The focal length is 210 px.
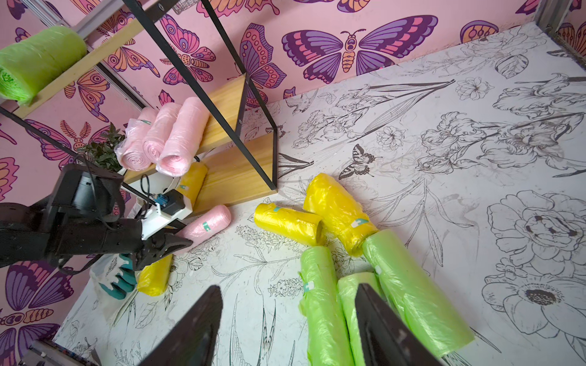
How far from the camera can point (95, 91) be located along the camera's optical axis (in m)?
0.710

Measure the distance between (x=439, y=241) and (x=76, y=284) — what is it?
37.02 inches

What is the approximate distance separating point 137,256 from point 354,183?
0.429 m

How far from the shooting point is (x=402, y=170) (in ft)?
1.239

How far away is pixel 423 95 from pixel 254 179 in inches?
16.70

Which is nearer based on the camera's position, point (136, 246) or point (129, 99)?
point (136, 246)

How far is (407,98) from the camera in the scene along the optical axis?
0.468 metres

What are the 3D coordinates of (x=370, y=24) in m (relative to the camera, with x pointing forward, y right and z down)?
(0.520, 0.209, -0.366)

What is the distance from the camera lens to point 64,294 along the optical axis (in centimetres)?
59.7

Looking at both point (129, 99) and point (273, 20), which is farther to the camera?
point (129, 99)

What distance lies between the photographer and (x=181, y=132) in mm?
339

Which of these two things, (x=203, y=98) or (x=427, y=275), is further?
(x=203, y=98)

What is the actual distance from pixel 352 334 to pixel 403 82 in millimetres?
512

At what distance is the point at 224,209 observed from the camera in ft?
1.537

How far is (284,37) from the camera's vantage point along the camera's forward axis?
0.577 meters

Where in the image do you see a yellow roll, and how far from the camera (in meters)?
[192, 183], 0.555 meters

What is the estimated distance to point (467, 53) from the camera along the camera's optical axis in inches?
18.42

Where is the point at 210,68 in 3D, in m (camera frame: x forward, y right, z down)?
(0.686, -0.256, -0.345)
